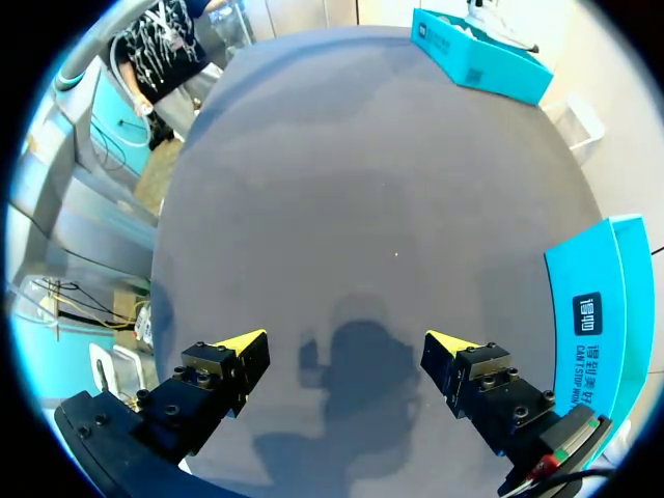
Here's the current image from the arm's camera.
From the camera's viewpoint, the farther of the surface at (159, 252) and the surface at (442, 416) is the surface at (159, 252).
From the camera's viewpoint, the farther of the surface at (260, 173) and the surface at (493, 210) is the surface at (260, 173).
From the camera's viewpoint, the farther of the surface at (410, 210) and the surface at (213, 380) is the surface at (410, 210).
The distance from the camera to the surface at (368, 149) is 11.6in.
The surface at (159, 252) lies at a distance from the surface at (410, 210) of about 16.2in.
